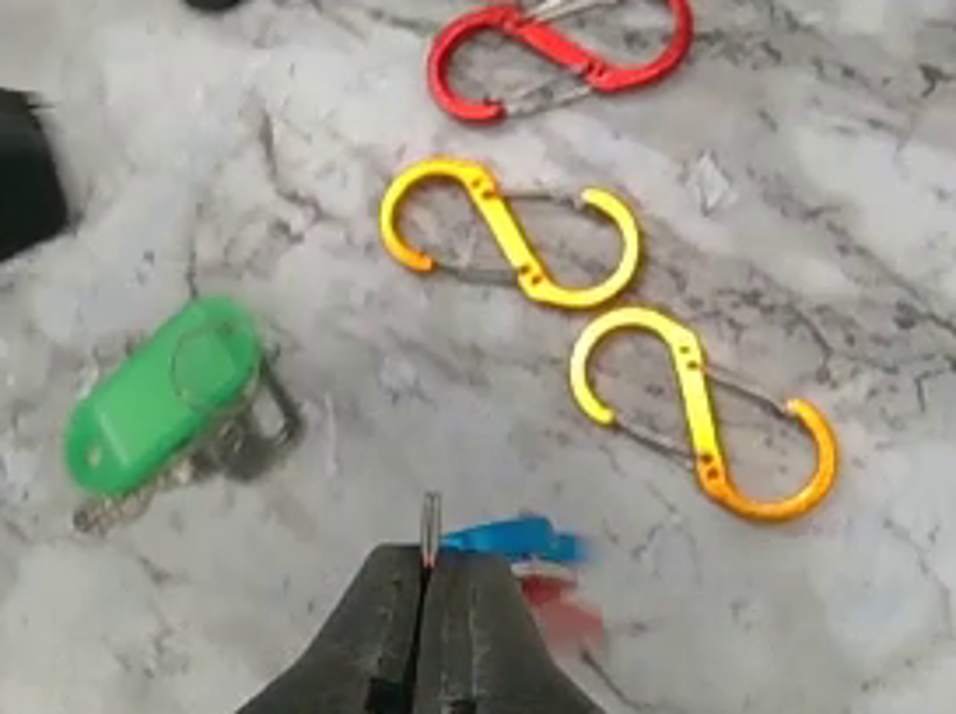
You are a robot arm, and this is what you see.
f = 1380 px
(1) After mirroring the image left-to-right, which would appear higher, the green-tagged key located at column 183, row 397 or the red clip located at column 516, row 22?
A: the red clip B: the green-tagged key
Solution: A
(2) If the camera were centred on the red clip and should pan to centre the green-tagged key located at column 183, row 397, which pan direction would be an error, right or left?
A: left B: right
Solution: B
(3) To help a person at the camera spot the green-tagged key located at column 183, row 397, should I tell them it's left or right of the red clip?
A: left B: right
Solution: A
